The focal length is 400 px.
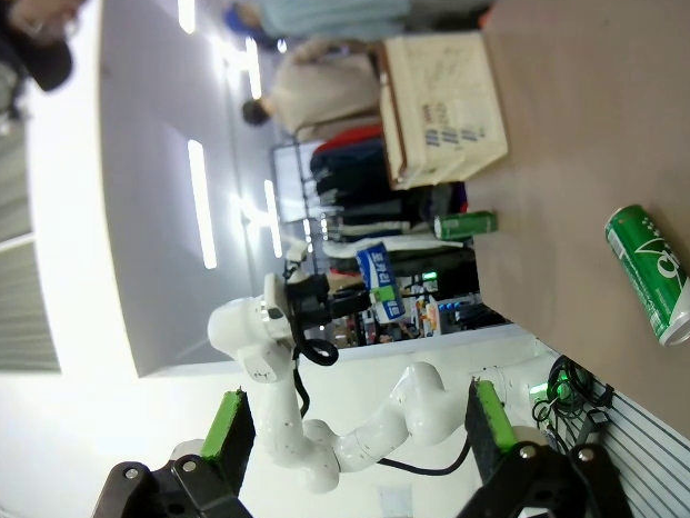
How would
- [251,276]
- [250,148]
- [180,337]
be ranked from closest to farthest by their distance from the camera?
[180,337] → [251,276] → [250,148]

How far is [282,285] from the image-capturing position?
0.69 m

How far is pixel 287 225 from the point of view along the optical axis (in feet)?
15.35

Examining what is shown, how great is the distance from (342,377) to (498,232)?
1021 millimetres

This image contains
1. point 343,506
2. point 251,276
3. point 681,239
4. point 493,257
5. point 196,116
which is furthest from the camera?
point 251,276

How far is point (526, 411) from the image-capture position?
0.83 metres

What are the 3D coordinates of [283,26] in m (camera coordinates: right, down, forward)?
(-0.330, -1.258, 1.922)

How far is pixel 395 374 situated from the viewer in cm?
161.8

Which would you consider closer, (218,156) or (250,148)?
(218,156)

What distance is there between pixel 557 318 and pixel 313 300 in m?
0.41

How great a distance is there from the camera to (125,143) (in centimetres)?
210.4

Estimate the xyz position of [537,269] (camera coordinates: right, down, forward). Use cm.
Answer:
(33.9, 1.8, 65.9)

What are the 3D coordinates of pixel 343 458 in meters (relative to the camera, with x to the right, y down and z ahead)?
(-0.003, 0.460, 0.856)

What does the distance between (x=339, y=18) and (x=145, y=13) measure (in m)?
1.74

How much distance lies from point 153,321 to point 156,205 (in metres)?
0.77

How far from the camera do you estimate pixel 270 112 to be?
2.31 meters

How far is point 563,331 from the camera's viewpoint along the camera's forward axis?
572 millimetres

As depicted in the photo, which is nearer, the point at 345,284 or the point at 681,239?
the point at 681,239

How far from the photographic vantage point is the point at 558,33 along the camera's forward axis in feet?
1.37

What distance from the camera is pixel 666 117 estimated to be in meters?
0.27

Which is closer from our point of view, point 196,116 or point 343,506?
point 343,506

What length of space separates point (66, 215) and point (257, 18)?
1.49 metres

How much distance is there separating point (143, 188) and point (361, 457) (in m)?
2.09
